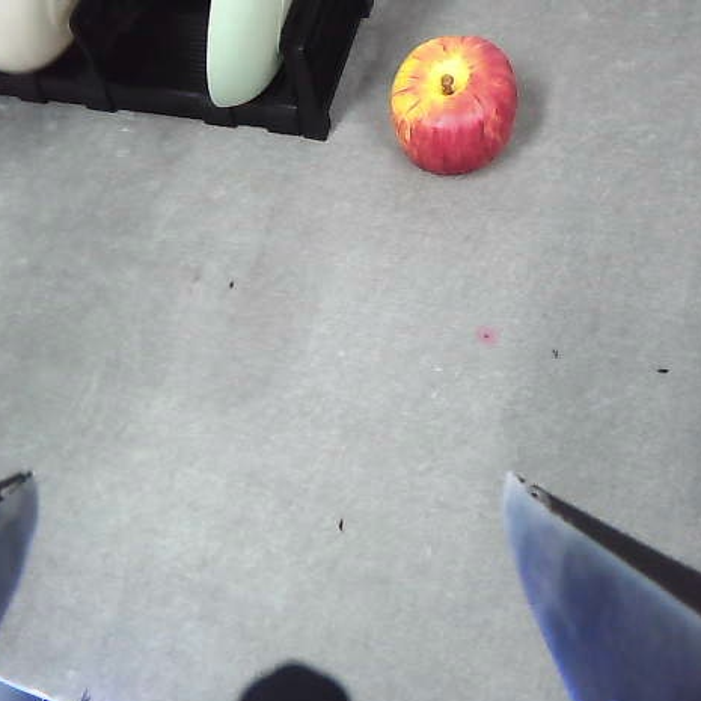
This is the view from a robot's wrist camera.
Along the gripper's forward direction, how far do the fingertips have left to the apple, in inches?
around 11.3 inches
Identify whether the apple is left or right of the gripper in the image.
right
